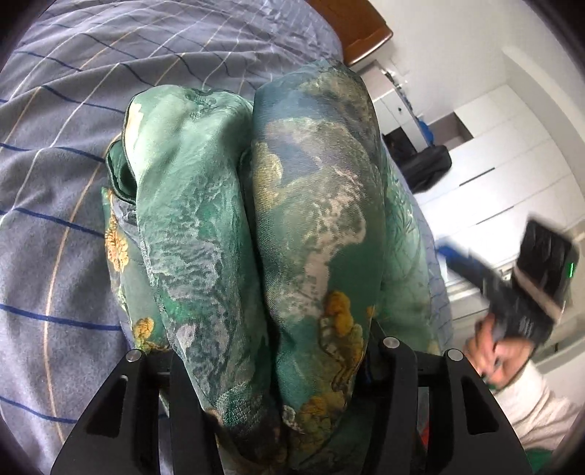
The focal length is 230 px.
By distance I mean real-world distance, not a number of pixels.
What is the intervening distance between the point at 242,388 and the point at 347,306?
1.52 inches

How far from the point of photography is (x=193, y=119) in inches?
2.80

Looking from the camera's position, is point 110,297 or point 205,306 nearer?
point 205,306

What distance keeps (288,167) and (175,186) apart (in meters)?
0.034

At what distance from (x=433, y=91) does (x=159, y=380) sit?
8.997ft

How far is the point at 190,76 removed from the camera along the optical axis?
0.178 metres

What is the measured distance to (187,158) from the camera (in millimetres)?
63

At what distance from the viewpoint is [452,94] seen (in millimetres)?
1588

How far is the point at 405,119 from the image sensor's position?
1.535m

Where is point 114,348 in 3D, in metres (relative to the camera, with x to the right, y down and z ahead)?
(-0.087, 0.052, 0.076)

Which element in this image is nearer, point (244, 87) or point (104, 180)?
point (104, 180)

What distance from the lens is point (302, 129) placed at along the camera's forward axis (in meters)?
0.061

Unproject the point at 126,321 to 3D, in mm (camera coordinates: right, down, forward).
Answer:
(-82, 40, 85)

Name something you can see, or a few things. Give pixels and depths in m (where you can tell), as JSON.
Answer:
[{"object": "striped bed cover", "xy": [55, 182]}, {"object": "black bag", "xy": [424, 168], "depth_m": 1.775}, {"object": "green patterned garment", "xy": [255, 219]}]

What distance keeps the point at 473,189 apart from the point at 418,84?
3.915 ft

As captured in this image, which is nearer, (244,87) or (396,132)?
(244,87)

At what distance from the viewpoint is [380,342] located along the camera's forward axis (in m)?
0.075

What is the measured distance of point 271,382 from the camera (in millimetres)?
63
